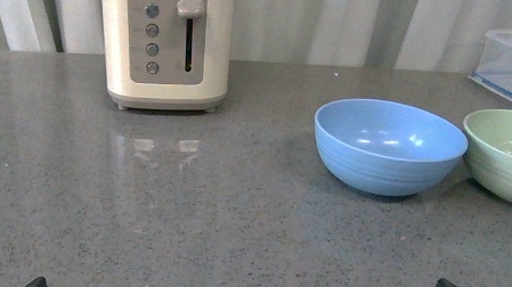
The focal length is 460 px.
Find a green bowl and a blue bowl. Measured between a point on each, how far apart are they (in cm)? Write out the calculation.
Green bowl: at (511, 157), depth ≈ 38.1 cm
Blue bowl: at (400, 161), depth ≈ 36.2 cm
Gap in the image plane ≈ 10.3 cm
Depth gap = 38.1 - 36.2 = 1.9 cm
Straight-line distance = √(gap in the image plane² + depth gap²) = √(10.3² + 1.9²) = 10.5 cm
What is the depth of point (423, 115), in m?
0.45
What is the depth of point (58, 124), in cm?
52.9
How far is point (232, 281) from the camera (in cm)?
31.7
